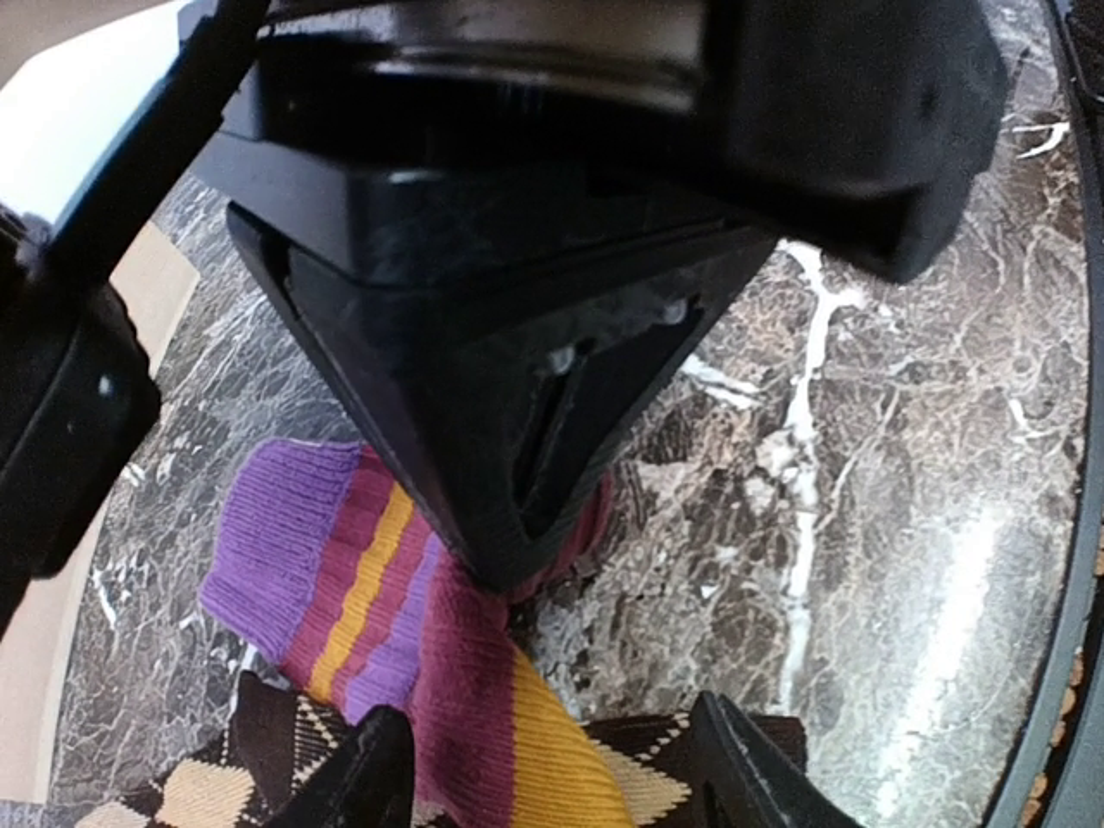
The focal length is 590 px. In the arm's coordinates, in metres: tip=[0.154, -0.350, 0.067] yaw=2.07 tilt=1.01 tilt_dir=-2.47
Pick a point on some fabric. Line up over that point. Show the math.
Fabric: at (646, 751)
Where the gripper would land: (553, 725)
Error right in the picture ≈ 0.010 m
Error up in the picture ≈ -0.005 m
Picture right, in the arm's axes = (cos(yaw), sin(yaw)) = (cos(2.07), sin(2.07)) = (-0.479, 0.878)
Picture up, in the arm's axes = (-sin(yaw), cos(yaw)) = (-0.878, -0.479)
Move = error right * picture right + error up * picture up = 0.010 * (-0.479, 0.878) + (-0.005) * (-0.878, -0.479) = (0.000, 0.011) m
Target = tip + move = (0.154, -0.350) + (0.000, 0.011) = (0.154, -0.339) m
Distance to move = sqrt(0.000^2 + 0.011^2) = 0.011 m
Lined up to begin with (within 0.02 m)? 0.011 < 0.02, so yes
